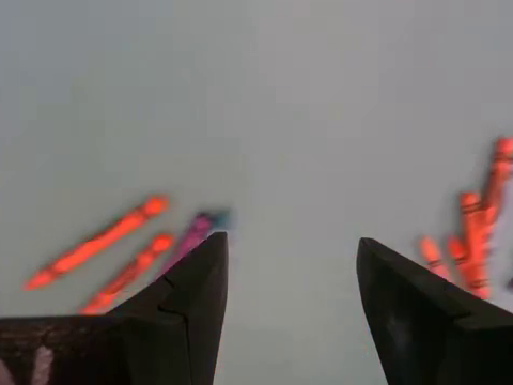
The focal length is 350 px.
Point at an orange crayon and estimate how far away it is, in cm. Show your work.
Position in the image: (136, 218)
Opposite edges: (27, 289), (166, 198)
Span in pixels = √((166 - 27)² + (289 - 198)²) = 166 px
True span ≈ 9.2 cm
Depth = focal length × true span / span in pixels = 350 × 9.2 / 166 = 19.4 cm
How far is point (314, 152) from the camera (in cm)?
19.7
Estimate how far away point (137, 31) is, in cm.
16.2
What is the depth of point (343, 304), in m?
0.23
